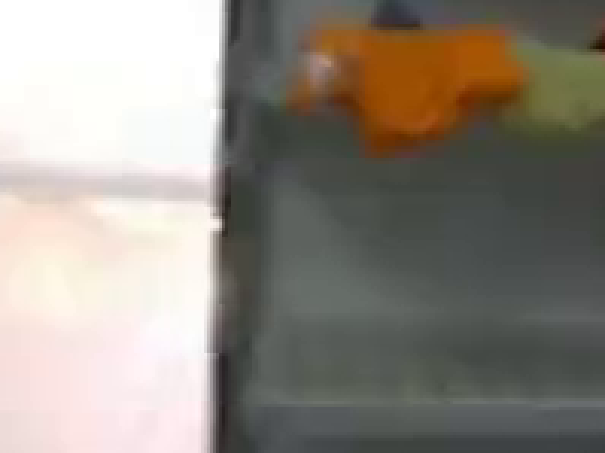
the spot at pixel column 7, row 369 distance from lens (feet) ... 5.8
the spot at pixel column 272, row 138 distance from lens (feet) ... 4.9
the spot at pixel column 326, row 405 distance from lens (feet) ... 3.8
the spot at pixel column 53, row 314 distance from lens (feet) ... 5.7
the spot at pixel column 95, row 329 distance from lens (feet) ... 5.7
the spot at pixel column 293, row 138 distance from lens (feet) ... 4.9
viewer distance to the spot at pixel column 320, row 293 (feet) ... 5.0
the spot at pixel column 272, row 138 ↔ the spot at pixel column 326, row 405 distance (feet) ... 1.5
